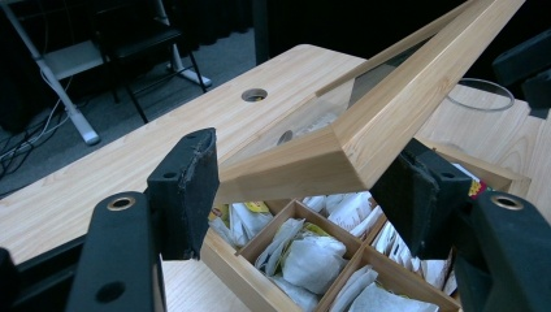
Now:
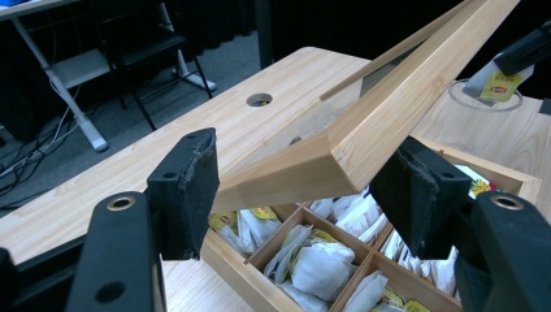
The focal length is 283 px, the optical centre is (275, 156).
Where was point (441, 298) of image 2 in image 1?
[430, 292]
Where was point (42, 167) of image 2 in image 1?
[30, 158]
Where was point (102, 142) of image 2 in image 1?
[93, 135]
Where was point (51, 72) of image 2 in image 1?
[42, 62]
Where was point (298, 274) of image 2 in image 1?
[289, 267]
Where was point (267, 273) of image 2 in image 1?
[257, 265]
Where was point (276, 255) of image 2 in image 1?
[267, 248]
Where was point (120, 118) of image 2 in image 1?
[112, 112]
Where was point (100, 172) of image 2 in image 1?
[91, 163]
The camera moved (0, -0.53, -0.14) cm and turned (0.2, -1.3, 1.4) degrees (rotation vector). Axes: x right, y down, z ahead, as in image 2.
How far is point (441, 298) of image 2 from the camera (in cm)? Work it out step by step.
Match in image 1: (430, 292)
Lens distortion: small
Without the rotation = (430, 292) rotated by (-0.2, 1.3, -1.4) degrees = (442, 291)
Shift in y = 291 - 298 = -7 px, too small to triangulate
Depth: about 18.7 cm
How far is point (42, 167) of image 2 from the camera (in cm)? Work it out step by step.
Match in image 1: (30, 158)
Lens distortion: small
Without the rotation = (30, 158) rotated by (-0.2, 1.3, -1.4) degrees = (41, 165)
Shift in y = 165 - 167 = -2 px, too small to triangulate
Depth: about 154.4 cm
